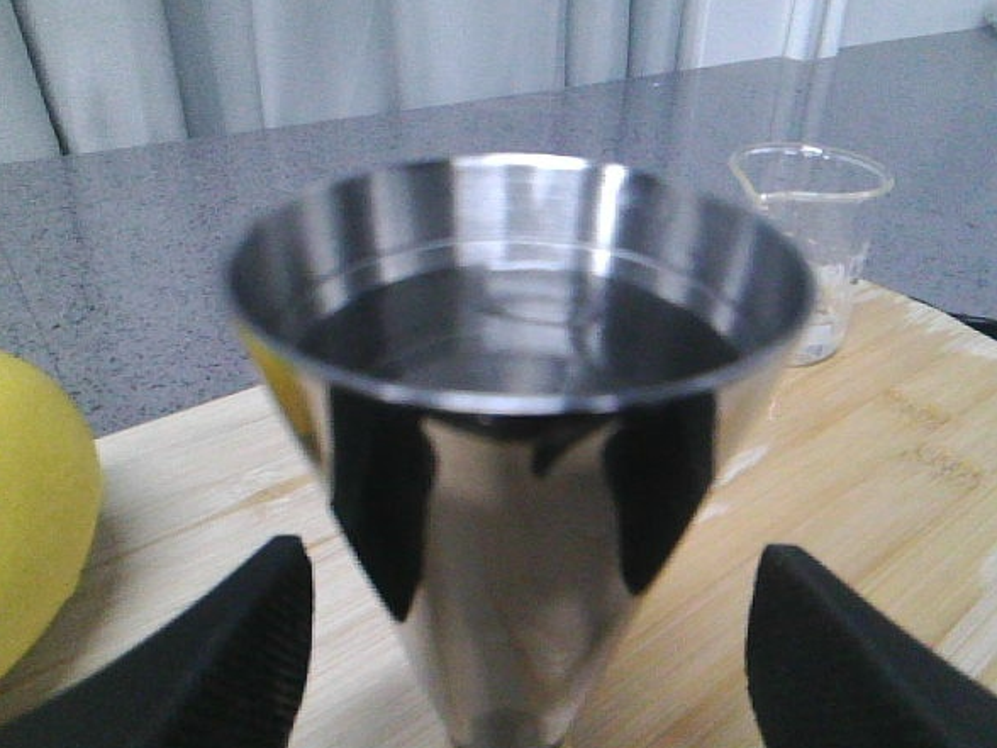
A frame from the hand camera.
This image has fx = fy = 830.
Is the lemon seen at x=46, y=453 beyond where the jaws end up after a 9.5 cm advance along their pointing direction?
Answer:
No
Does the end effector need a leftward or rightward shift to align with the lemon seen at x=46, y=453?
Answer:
left
